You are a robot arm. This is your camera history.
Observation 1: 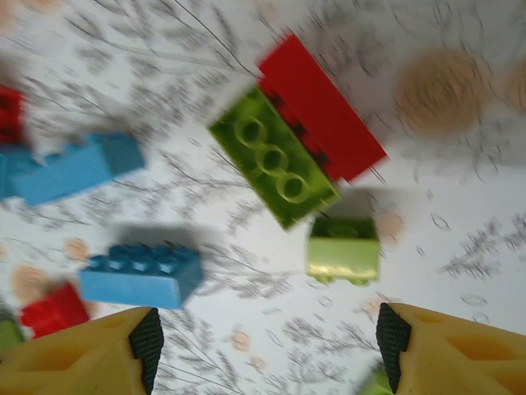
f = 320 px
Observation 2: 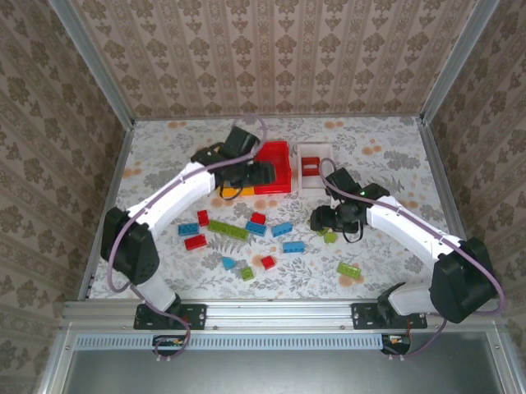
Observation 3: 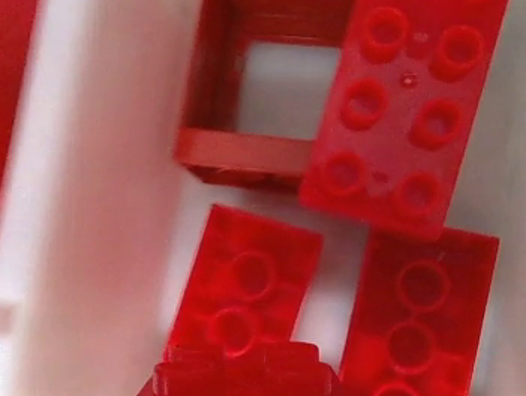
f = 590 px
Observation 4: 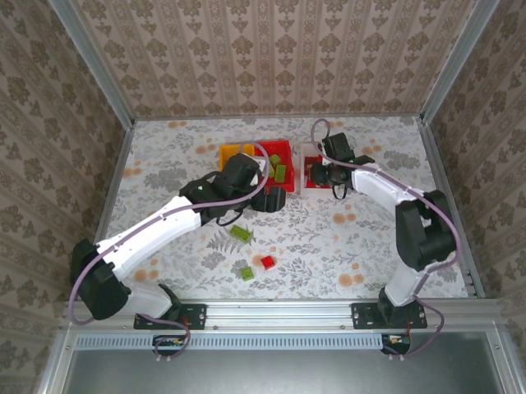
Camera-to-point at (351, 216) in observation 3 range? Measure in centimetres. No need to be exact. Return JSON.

{"estimate_cm": 13}

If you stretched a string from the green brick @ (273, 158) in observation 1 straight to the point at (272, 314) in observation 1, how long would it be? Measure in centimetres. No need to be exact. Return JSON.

{"estimate_cm": 10}

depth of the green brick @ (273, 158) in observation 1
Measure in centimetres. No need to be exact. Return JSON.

{"estimate_cm": 15}

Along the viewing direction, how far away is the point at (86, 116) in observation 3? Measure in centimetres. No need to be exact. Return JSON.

{"estimate_cm": 12}

